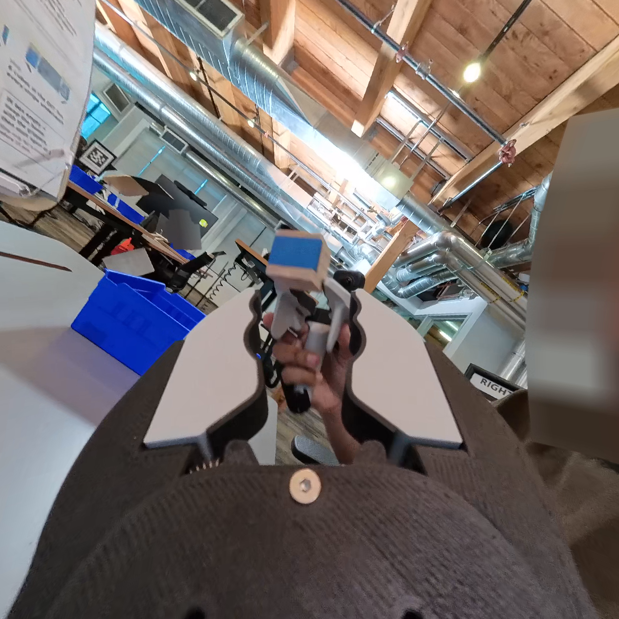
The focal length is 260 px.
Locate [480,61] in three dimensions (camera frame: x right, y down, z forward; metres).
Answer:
(1.297, -1.879, 1.969)

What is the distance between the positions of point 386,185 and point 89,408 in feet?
9.691

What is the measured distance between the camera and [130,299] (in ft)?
1.278

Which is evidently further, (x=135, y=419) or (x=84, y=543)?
(x=135, y=419)

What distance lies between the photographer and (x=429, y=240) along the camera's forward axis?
8.955 ft

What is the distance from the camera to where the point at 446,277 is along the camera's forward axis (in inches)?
134.76

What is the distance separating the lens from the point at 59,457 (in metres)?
0.216

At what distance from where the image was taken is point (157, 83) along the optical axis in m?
4.508

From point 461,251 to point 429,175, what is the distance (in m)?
1.305

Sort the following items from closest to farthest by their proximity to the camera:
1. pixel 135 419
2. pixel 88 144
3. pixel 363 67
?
pixel 135 419 < pixel 363 67 < pixel 88 144

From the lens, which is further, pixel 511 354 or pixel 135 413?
pixel 511 354

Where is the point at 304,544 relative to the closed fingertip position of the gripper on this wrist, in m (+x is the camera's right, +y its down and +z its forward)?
(0.001, 0.048, -0.102)

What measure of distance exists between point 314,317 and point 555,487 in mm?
288

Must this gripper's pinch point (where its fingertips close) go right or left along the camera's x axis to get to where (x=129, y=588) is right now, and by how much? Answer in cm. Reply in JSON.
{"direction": "left", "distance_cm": 2.5}

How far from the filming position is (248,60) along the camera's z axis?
250.1 centimetres

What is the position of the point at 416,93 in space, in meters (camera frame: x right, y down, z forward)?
(1.055, -2.128, 2.556)

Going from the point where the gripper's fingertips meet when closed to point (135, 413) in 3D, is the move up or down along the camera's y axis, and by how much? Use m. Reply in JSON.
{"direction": "down", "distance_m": 0.036}

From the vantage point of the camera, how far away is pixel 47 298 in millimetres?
419

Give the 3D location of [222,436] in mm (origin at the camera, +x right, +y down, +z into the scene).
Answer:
(-22, 32, 65)

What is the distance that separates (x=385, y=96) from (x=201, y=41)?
189.6 cm

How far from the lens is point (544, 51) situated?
70.36 inches

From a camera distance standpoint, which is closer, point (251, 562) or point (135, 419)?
point (251, 562)

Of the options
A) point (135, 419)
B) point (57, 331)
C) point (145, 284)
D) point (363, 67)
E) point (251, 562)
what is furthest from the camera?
point (363, 67)

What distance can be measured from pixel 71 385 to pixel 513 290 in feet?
10.447

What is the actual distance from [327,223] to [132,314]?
484.9cm

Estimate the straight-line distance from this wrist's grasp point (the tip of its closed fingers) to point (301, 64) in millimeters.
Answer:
4163

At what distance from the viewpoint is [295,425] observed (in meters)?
3.114
